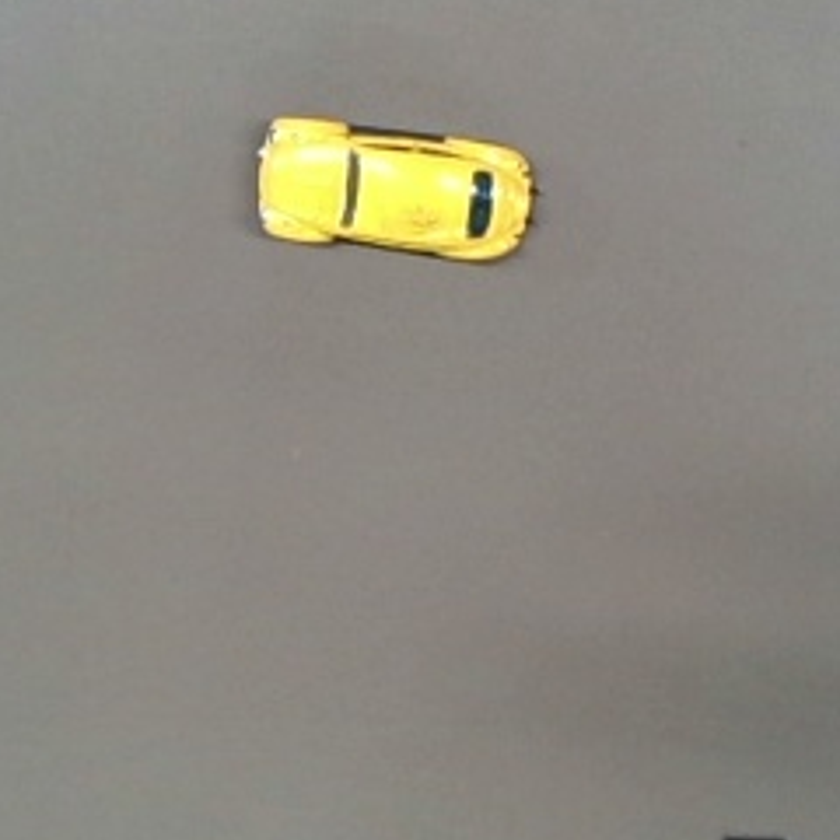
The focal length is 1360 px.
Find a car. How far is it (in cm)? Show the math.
Location: (393, 187)
Opposite edges: (255, 174), (533, 207)
Size in pixels = √((533 − 255)² + (207 − 174)²) = 280 px
Physical size ≈ 10.9 cm
Distance = focal length × physical size / size in pixels = 1360 × 10.9 / 280 = 52.9 cm
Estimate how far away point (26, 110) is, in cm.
54.5
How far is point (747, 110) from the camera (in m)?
0.541
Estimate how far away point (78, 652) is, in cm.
58.9
